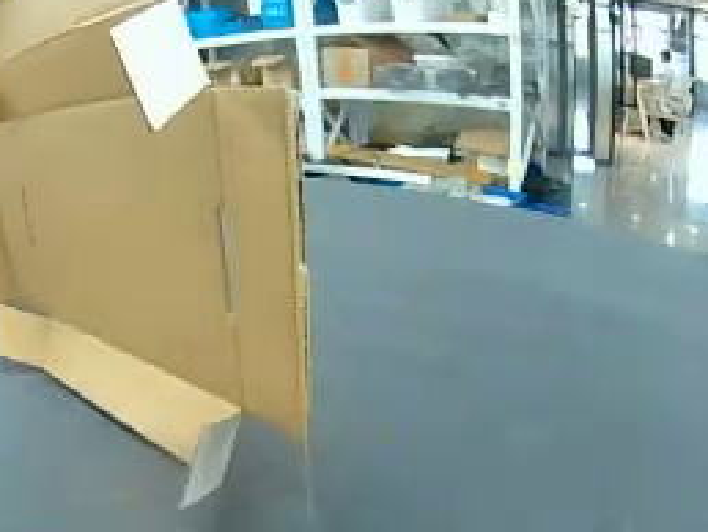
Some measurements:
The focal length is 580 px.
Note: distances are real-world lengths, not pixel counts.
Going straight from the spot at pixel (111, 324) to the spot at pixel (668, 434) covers three hundred twenty-five millimetres.
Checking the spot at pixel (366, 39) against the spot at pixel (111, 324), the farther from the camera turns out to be the spot at pixel (366, 39).
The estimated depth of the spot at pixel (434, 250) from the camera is five hundred fifty-five millimetres.
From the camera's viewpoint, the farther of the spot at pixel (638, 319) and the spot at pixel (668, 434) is the spot at pixel (638, 319).
